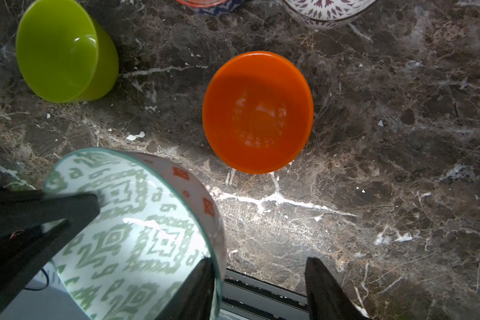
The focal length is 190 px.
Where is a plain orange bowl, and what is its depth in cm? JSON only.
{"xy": [257, 112], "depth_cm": 22.3}
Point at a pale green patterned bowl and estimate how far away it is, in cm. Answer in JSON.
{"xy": [133, 235], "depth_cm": 14.3}
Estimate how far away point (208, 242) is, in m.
0.081
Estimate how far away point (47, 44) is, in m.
0.239
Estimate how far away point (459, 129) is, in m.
0.211
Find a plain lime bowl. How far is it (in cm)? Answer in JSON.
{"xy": [61, 47], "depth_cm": 24.9}
